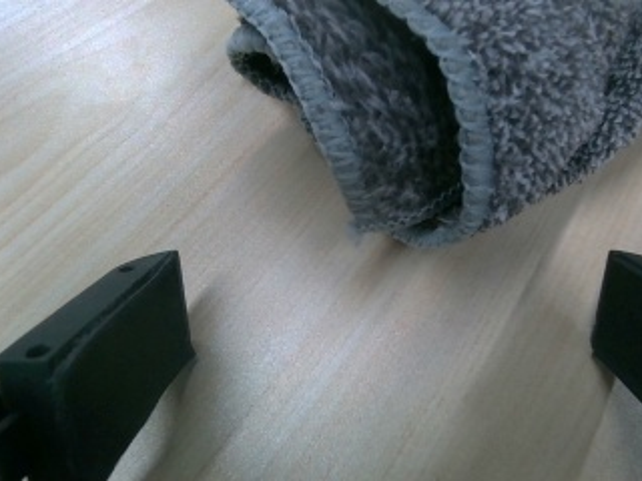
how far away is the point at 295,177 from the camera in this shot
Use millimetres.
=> 122 millimetres
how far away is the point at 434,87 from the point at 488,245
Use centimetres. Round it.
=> 5 centimetres
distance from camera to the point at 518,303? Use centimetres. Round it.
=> 10 centimetres
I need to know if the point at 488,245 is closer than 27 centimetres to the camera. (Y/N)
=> Y
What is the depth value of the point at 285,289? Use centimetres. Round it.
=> 11 centimetres
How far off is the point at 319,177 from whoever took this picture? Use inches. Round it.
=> 5 inches
